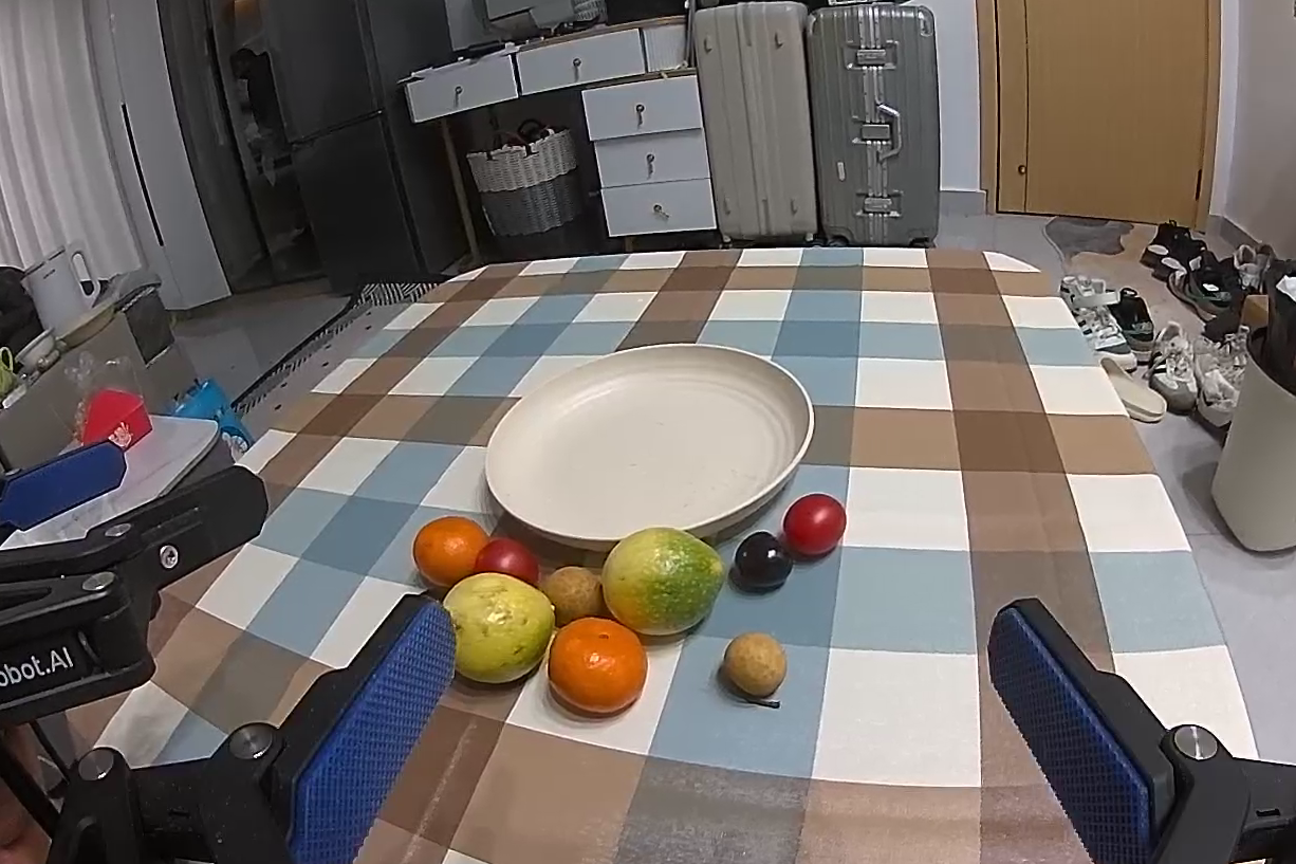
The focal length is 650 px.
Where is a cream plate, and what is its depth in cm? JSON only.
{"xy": [682, 435], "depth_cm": 41.1}
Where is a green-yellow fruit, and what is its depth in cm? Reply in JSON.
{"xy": [665, 578], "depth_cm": 26.4}
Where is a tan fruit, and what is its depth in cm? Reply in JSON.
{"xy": [753, 664], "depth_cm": 24.7}
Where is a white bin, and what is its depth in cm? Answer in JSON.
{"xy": [1275, 425], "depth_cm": 66.8}
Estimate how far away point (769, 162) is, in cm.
174.0
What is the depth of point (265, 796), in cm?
5.6
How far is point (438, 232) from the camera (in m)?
2.149
